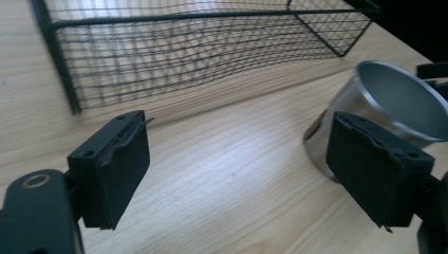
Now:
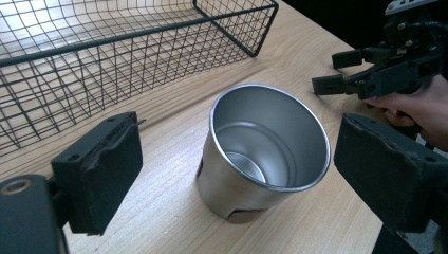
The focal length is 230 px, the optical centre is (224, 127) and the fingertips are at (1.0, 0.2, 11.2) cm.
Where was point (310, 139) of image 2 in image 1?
[425, 114]
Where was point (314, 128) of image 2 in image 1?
[433, 104]
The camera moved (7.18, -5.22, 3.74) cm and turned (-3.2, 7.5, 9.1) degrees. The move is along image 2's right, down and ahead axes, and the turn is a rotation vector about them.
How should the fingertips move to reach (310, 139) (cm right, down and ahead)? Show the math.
Same point in image 1: (425, 114)
Lens distortion: small
Corrected for the turn = (425, 114) rotated by (3.2, -7.5, -9.1) degrees = (374, 76)
Shift in x = 374 - 310 = 64 px
Pixels from centre = 374 - 224 = 150 px
Depth = (focal length * move right - pixels from centre * move ahead) / shift = (230 * 7.18 - 150 * 3.74) / 64 = (1651.4 - 561) / 64 = 1090.4 / 64 = 17.0 cm
Right of the camera = (x - centre x) * depth / focal length = (310 - 224) * 17.0 / 230 = 6.4 cm
Down from the camera = (y - centre y) * depth / focal length = (139 - 127) * 17.0 / 230 = 0.9 cm
From the fingertips = (right, down, depth) - fingertips = (6.4, 0.9, 17.0) - (1.0, 0.2, 11.2) = (5.4, 0.7, 5.8) cm
Between the fingers? no
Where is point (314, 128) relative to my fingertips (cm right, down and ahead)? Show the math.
Same point in image 1: (433, 104)
Lens distortion: small
Corrected for the turn = (433, 104) rotated by (3.2, -7.5, -9.1) degrees = (379, 66)
Shift in x = 379 - 314 = 65 px
Pixels from centre = 379 - 224 = 155 px
Depth = (focal length * move right - pixels from centre * move ahead) / shift = (230 * 7.18 - 155 * 3.74) / 65 = (1651.4 - 579.7) / 65 = 1071.7 / 65 = 16.5 cm
Right of the camera = (x - centre x) * depth / focal length = (314 - 224) * 16.5 / 230 = 6.5 cm
Down from the camera = (y - centre y) * depth / focal length = (128 - 127) * 16.5 / 230 = 0.1 cm
From the fingertips = (right, down, depth) - fingertips = (6.5, 0.1, 16.5) - (1.0, 0.2, 11.2) = (5.5, -0.1, 5.3) cm
Between the fingers? no
